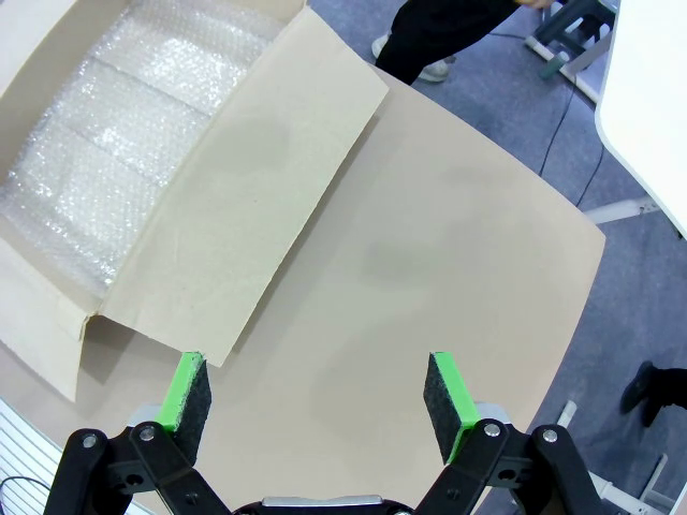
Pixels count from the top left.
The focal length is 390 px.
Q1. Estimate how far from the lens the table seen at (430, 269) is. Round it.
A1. Approx. 42 centimetres.

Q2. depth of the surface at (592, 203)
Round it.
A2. Approx. 150 centimetres.

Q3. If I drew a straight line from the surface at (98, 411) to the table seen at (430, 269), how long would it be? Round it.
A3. Approx. 42 centimetres.

